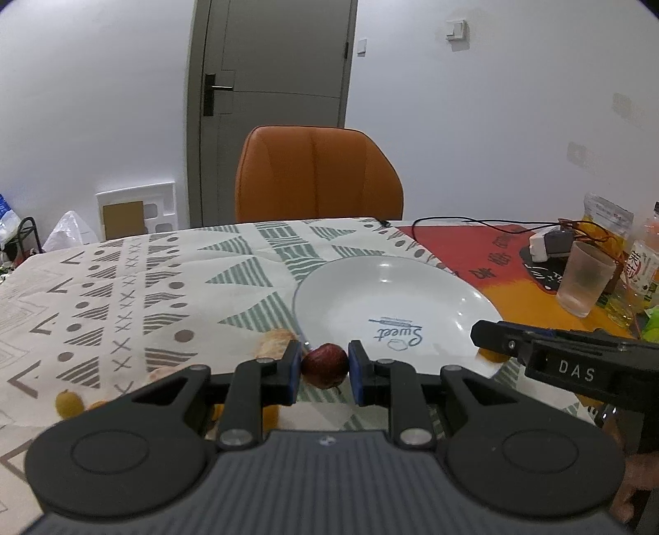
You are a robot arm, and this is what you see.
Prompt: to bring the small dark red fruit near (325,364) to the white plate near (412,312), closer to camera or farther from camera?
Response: Farther

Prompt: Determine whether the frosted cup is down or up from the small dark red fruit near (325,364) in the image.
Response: Up

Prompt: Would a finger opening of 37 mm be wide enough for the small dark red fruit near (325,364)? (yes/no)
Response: Yes

